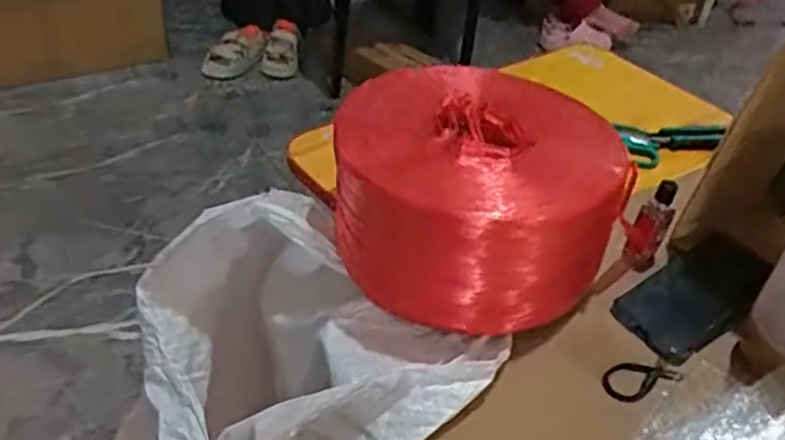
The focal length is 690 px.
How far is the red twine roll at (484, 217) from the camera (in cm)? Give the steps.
Edges: (335, 177), (636, 177)
Real size: about 28.5 cm
Size in pixels = 636 - 335 = 301 px
Distance from the camera = focal length * real size / size in pixels = 690 * 28.5 / 301 = 65.3 cm
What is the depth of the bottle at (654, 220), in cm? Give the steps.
Edges: (672, 180), (632, 268)
Real size: about 9.5 cm
Size in pixels = sqrt((672 - 632)^2 + (268 - 180)^2) = 97 px
Distance from the camera = focal length * real size / size in pixels = 690 * 9.5 / 97 = 67.6 cm
